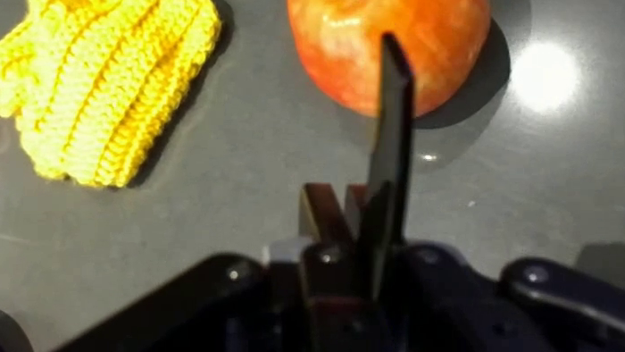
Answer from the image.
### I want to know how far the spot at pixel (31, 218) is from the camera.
Estimated at 437 mm.

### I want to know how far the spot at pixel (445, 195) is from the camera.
Estimated at 325 mm.

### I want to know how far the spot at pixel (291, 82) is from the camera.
Estimated at 375 mm.

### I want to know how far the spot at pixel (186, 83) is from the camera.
Estimated at 389 mm.

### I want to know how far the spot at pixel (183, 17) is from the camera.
Estimated at 390 mm.

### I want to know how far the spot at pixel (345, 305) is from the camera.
Estimated at 105 mm.

